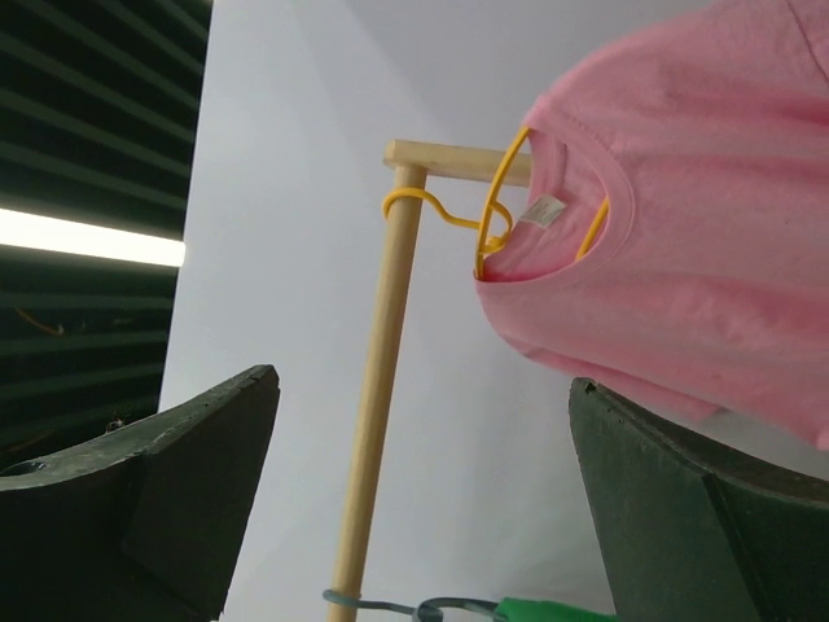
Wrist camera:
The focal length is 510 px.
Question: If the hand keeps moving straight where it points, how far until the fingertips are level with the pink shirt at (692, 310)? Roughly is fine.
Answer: 0.21 m.

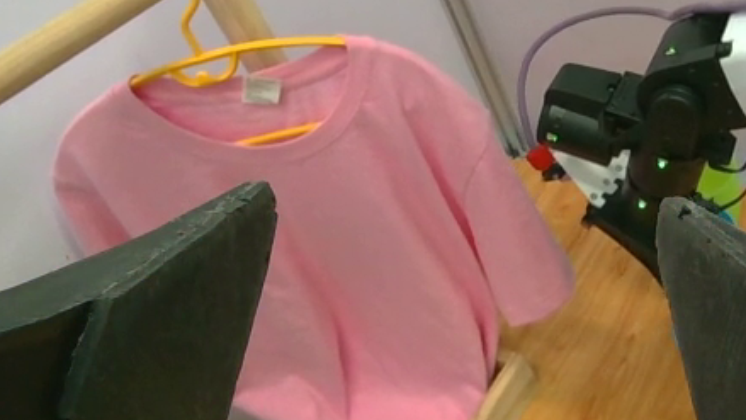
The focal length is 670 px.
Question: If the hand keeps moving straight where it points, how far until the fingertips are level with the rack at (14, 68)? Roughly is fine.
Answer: 0.21 m.

